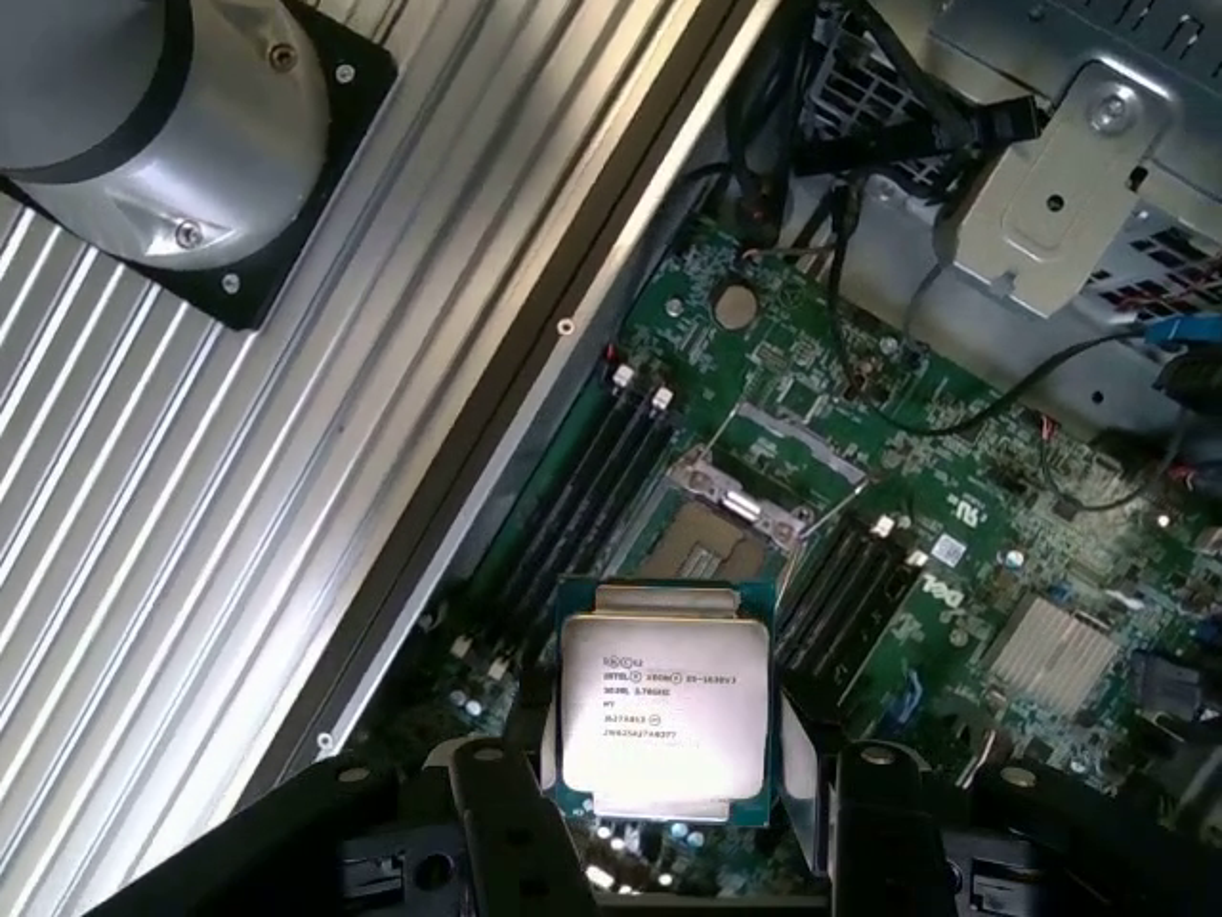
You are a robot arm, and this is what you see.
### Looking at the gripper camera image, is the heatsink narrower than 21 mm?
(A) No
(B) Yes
A

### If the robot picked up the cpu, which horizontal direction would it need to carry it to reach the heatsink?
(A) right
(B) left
A

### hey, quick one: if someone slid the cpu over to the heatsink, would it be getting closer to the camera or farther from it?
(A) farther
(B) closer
A

